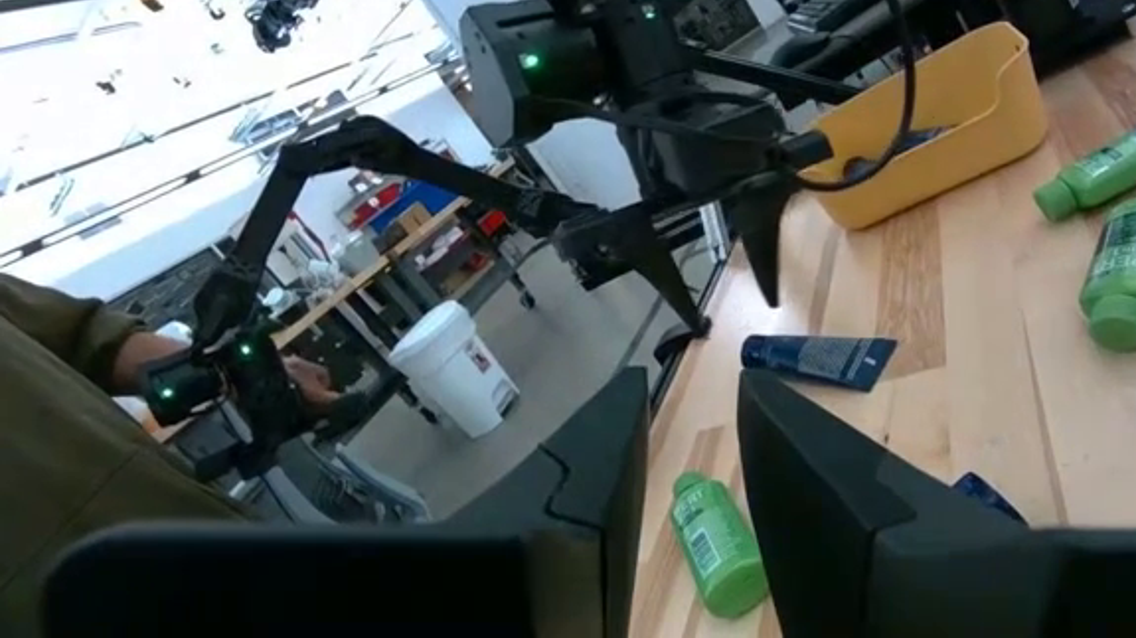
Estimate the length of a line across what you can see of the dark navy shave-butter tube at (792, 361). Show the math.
Physical span ~ 10.2 cm
Edges: (741, 360), (885, 364)
Span in pixels = sqrt((885 - 741)**2 + (364 - 360)**2) = 144 px
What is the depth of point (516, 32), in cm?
34.9
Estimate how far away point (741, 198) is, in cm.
39.4
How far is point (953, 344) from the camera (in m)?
0.380
